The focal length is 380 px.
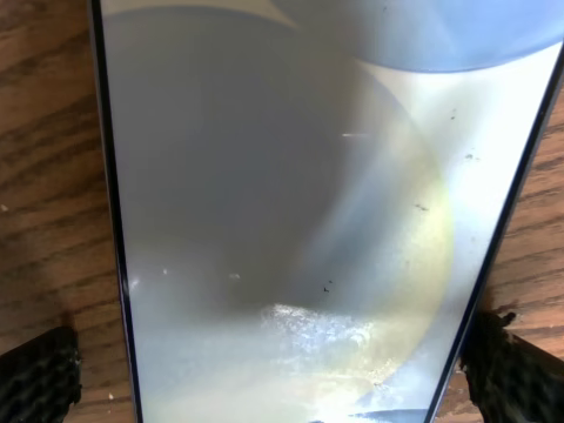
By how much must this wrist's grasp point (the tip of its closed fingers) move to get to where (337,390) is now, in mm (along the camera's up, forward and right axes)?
(-13, 5, 20)

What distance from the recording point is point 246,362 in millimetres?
94

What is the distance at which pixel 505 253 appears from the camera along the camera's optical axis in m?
0.088

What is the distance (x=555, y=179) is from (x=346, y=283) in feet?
0.157

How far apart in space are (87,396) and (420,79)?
4.45 inches

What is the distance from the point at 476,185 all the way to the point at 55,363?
0.097 metres

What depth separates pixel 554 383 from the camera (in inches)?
2.85

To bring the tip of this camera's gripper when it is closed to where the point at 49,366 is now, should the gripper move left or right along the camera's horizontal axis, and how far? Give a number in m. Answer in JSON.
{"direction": "left", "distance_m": 0.044}

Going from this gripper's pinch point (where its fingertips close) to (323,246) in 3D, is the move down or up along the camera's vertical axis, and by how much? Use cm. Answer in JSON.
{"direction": "up", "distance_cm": 2.7}

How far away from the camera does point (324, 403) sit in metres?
0.102

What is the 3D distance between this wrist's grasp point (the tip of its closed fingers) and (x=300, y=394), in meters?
0.018

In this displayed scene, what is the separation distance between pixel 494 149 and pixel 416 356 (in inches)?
2.10

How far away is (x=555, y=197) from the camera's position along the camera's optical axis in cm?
8.3

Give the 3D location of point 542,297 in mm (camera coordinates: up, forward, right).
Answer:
(-21, 94, 62)

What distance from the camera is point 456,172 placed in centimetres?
7.6

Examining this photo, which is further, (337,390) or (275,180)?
(337,390)

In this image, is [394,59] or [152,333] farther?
[152,333]

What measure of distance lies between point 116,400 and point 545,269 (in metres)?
0.114

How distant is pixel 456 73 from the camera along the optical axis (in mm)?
68

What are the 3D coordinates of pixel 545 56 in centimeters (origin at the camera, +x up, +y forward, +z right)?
(2.7, 6.9, 4.6)

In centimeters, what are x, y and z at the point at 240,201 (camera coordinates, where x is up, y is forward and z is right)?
(0.2, 7.6, -0.8)

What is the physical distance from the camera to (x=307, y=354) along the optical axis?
0.094 m

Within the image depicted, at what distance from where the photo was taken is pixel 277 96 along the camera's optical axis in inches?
2.68
